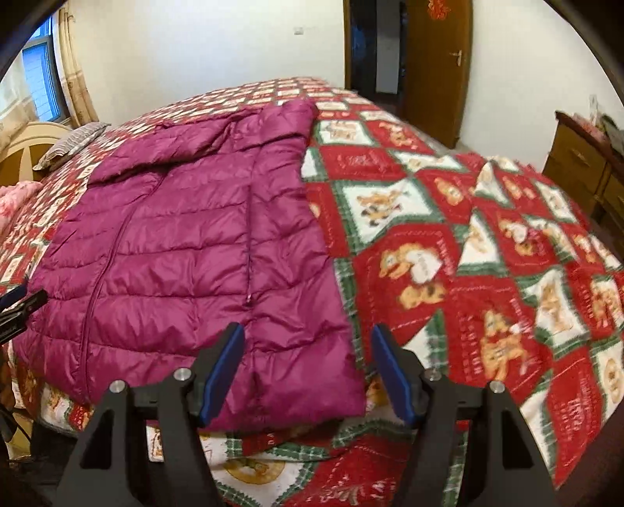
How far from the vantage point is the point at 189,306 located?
16.2cm

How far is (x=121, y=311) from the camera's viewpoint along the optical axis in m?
0.148

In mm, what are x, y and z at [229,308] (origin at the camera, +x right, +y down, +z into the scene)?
(-54, 29, 164)

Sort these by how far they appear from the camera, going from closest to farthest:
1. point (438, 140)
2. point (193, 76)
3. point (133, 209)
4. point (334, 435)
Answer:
point (334, 435) → point (133, 209) → point (193, 76) → point (438, 140)

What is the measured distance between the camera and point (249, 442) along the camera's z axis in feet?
0.438

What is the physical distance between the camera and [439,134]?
194.5 cm

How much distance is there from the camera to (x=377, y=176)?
0.868ft

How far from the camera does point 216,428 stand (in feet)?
0.428

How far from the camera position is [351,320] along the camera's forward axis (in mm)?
171

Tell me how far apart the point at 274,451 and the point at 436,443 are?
139 mm

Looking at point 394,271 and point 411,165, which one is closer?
point 394,271

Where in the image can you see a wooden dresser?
[584,172]

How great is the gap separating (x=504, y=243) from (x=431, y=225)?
0.084 metres

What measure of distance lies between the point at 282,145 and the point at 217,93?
113.9 cm

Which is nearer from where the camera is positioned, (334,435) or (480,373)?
(480,373)

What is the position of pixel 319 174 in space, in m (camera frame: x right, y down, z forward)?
(0.017, -0.109, 0.268)

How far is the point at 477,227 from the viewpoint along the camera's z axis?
17.6 cm

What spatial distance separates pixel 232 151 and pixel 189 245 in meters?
0.188
